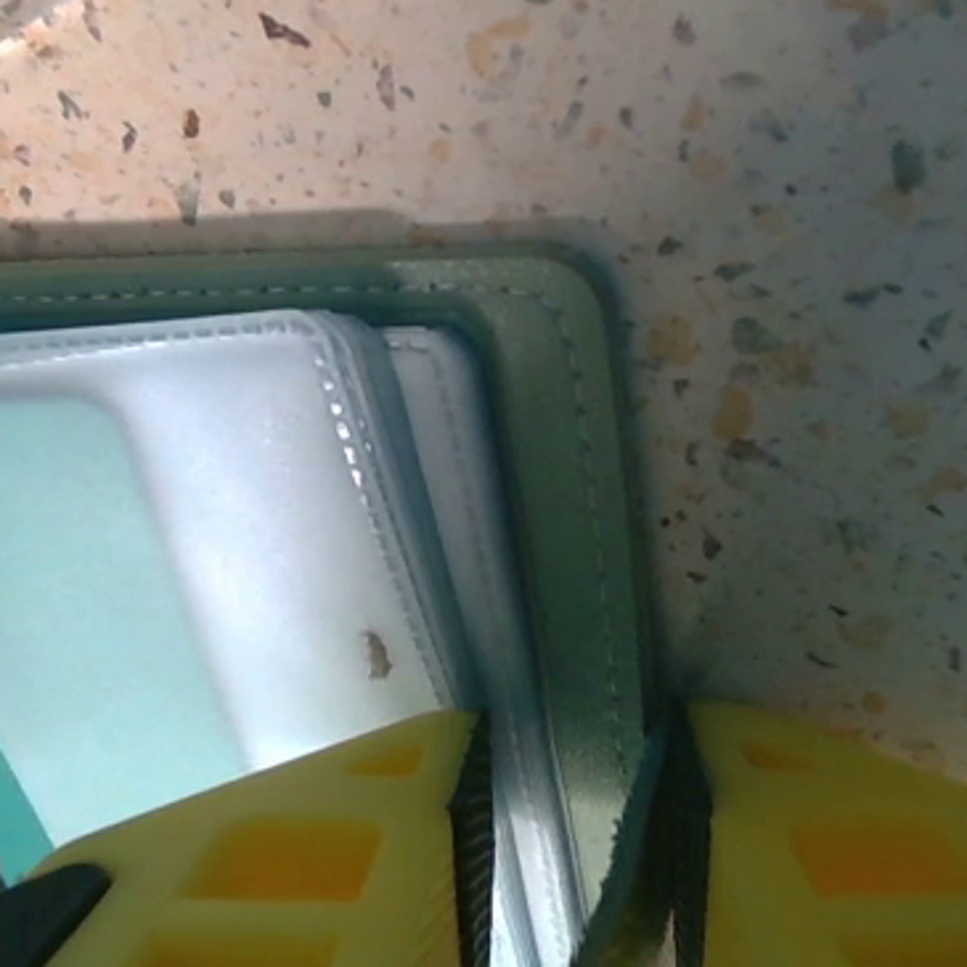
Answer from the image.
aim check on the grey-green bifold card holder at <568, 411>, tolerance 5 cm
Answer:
yes
